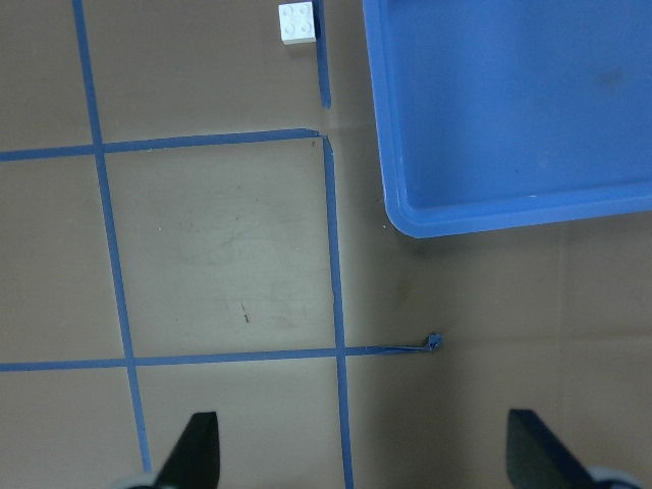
<question>How far left or right of the fingertips is the white block, in centimeters? No need to be exact.</question>
<answer>4 centimetres left</answer>
<question>How far forward, along the gripper's axis, is the white block from the tips of the jaws, in centimeters? No need to be exact.</question>
<answer>31 centimetres</answer>
